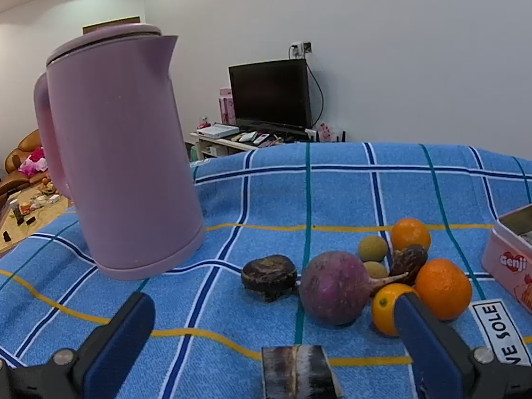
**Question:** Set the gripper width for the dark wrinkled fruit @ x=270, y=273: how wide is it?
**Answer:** 4.2 centimeters

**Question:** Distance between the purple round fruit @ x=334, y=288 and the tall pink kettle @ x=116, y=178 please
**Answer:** 19.3 centimeters

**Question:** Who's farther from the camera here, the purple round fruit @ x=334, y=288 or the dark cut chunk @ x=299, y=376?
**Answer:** The purple round fruit

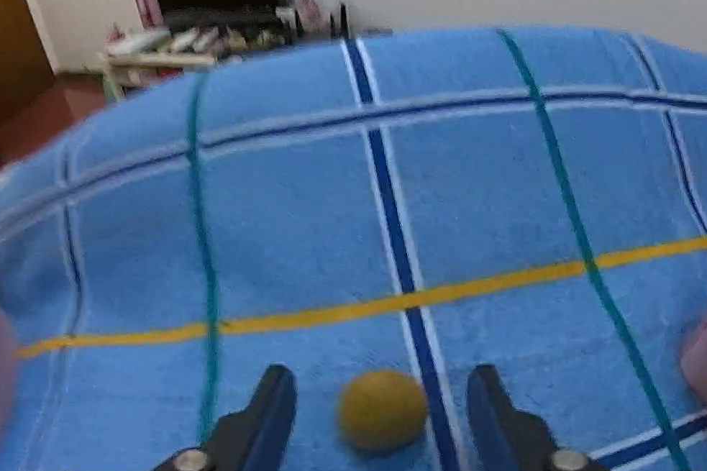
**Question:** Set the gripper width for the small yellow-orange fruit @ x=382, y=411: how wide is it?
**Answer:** 2.8 centimeters

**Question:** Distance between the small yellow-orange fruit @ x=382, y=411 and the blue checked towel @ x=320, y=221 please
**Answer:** 8.3 centimeters

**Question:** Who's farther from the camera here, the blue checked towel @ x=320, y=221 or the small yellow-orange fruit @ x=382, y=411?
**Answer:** The blue checked towel

